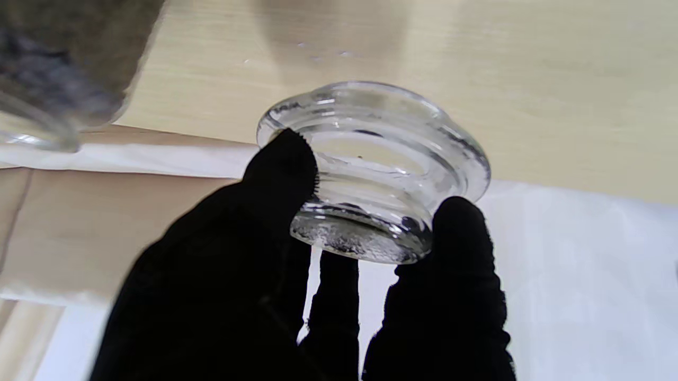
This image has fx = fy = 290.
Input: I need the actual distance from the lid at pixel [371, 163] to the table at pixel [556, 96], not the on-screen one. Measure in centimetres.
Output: 26.1 cm.
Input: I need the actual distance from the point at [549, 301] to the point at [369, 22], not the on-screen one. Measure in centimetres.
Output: 39.6 cm.
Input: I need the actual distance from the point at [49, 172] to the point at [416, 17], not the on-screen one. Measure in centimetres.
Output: 61.0 cm.
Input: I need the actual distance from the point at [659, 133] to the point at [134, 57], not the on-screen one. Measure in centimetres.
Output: 44.6 cm.
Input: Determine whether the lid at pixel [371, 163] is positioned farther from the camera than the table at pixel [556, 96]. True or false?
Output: False.
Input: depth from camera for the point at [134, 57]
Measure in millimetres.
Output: 154 mm.
